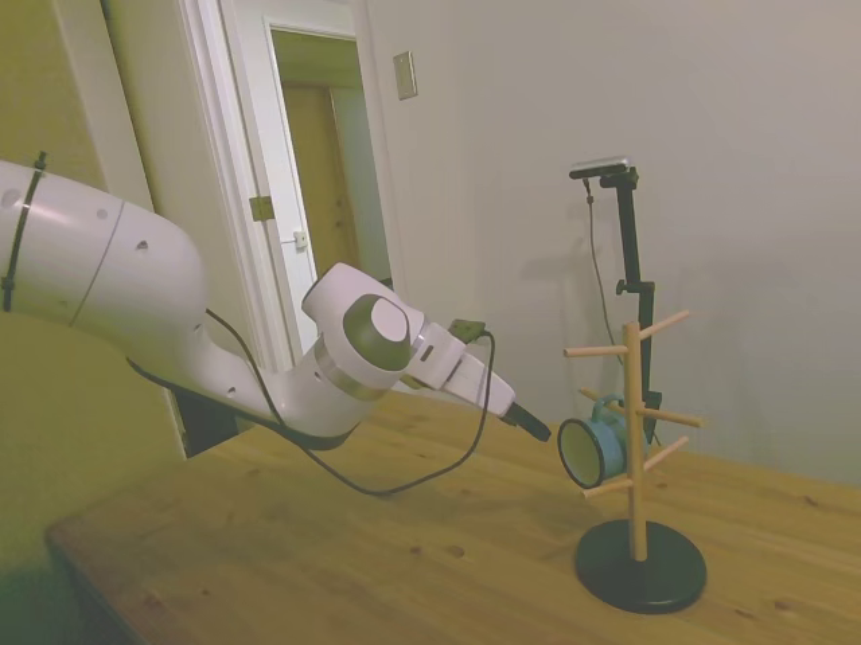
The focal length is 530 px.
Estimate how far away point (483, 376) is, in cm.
59.9
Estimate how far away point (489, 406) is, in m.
0.60
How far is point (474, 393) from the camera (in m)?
0.60
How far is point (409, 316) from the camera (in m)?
0.64
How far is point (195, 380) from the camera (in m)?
0.50
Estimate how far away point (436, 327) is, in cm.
64.0
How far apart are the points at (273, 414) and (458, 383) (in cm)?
20.2
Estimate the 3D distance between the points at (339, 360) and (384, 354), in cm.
4.5
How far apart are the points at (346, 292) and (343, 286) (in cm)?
0.9
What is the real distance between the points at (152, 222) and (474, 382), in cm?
35.4
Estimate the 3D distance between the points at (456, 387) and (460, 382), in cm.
0.8
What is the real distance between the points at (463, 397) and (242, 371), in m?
0.24
